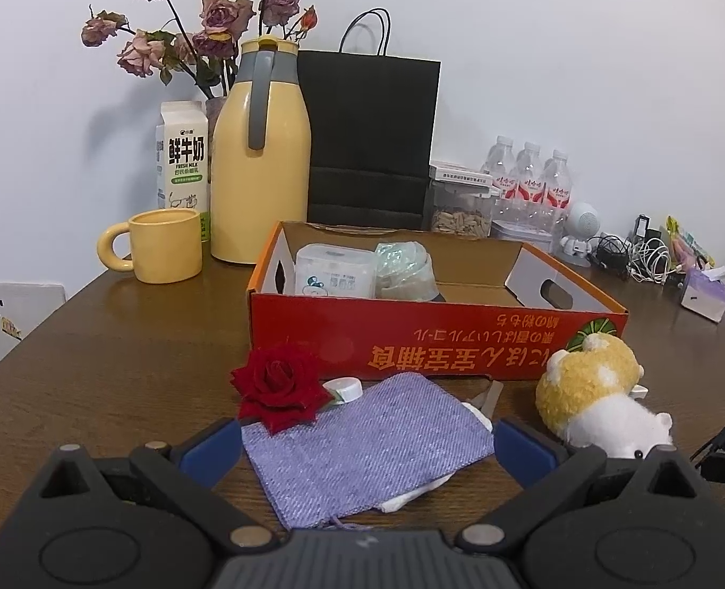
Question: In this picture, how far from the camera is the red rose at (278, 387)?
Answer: 0.219m

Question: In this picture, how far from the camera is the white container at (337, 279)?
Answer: 0.304m

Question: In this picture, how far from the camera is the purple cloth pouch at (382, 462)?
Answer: 0.205m

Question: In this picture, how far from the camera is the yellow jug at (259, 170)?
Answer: 0.472m

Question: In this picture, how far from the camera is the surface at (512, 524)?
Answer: 0.058m

